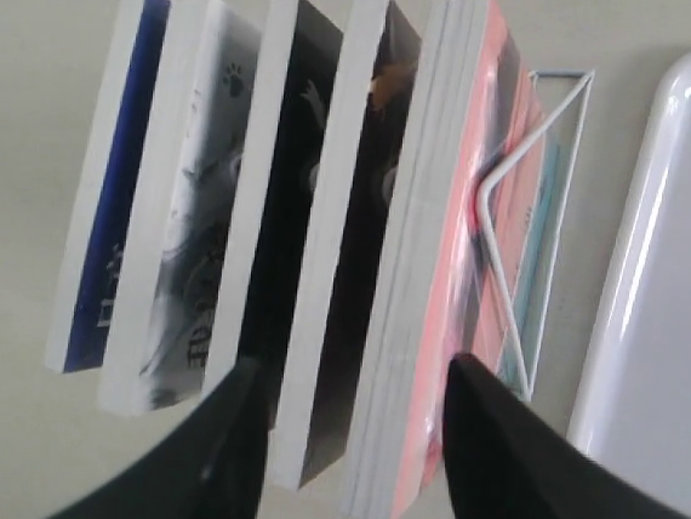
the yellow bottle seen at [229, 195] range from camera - no yellow bottle in view
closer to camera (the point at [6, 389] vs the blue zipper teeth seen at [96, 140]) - not visible
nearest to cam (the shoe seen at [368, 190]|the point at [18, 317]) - no shoe in view
